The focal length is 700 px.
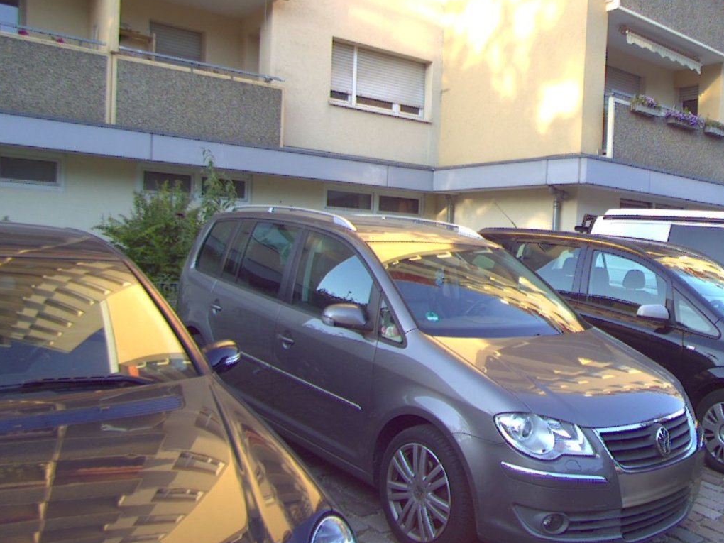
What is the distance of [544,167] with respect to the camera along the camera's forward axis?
11918 mm

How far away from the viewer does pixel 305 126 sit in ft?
45.0

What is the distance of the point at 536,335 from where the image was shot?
3775mm

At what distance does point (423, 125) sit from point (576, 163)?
4505 mm

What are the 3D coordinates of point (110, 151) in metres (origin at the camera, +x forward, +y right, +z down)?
(11.36, -3.78, -1.76)

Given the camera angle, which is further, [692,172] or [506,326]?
[692,172]

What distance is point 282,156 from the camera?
41.8ft

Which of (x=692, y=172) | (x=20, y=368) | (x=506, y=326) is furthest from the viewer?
(x=692, y=172)

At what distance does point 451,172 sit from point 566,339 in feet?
33.9

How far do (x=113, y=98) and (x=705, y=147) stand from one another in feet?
36.3

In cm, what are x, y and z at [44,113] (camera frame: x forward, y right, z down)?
(1087, -452, -219)

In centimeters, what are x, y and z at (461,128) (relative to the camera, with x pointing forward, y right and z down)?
(1469, 213, -290)

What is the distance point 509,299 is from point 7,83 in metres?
9.30

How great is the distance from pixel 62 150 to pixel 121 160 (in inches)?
33.9

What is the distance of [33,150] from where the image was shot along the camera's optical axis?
38.1ft

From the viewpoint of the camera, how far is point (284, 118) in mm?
13481

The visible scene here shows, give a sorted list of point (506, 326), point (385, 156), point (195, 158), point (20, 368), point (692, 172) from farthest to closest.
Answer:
point (385, 156)
point (692, 172)
point (195, 158)
point (506, 326)
point (20, 368)

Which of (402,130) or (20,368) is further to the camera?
(402,130)

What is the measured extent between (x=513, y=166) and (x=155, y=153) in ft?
19.8

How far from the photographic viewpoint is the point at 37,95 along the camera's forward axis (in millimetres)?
11154

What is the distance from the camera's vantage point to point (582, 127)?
12.1 m

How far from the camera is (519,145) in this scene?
1332 cm

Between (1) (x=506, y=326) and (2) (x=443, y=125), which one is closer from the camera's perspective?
(1) (x=506, y=326)
